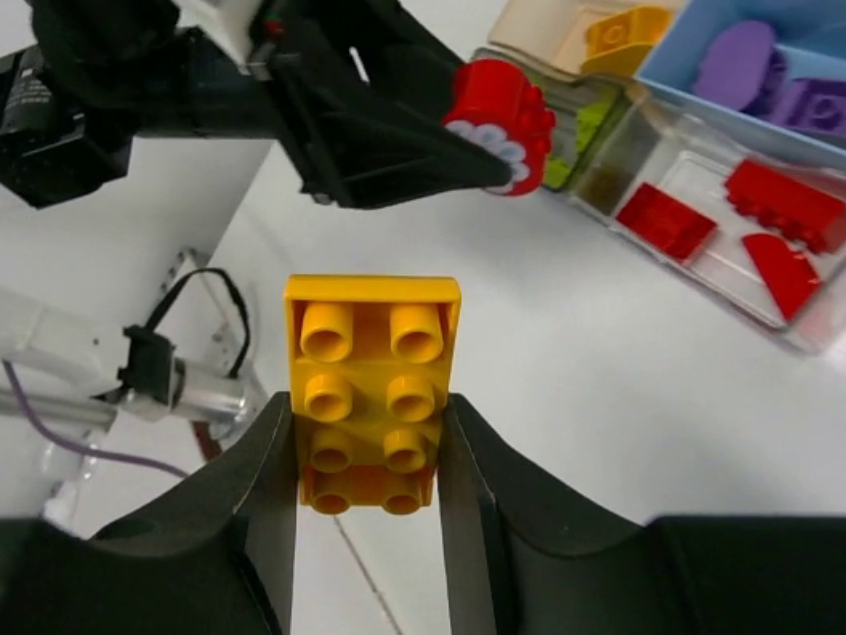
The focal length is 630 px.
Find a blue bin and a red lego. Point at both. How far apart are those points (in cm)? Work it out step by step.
Blue bin: at (829, 29), depth: about 34.6 cm
Red lego: at (811, 217), depth: about 32.9 cm
Difference in the image plane: about 10.9 cm
Depth difference = 34.6 - 32.9 = 1.7 cm
Straight-line distance = sqrt(difference in the image plane^2 + depth difference^2) = sqrt(10.9^2 + 1.7^2) = 11.0 cm
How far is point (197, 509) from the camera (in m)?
0.077
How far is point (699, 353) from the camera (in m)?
0.385
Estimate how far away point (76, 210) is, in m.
0.902
